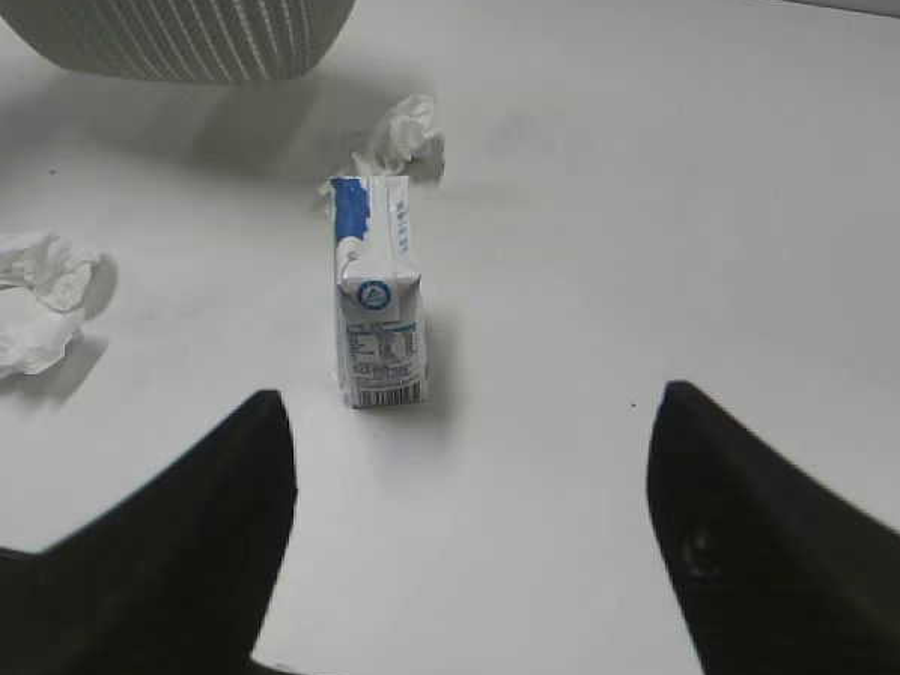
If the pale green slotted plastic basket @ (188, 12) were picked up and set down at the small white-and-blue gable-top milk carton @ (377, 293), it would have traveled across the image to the right.
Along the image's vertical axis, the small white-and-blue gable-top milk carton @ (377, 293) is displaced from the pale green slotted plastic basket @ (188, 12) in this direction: down.
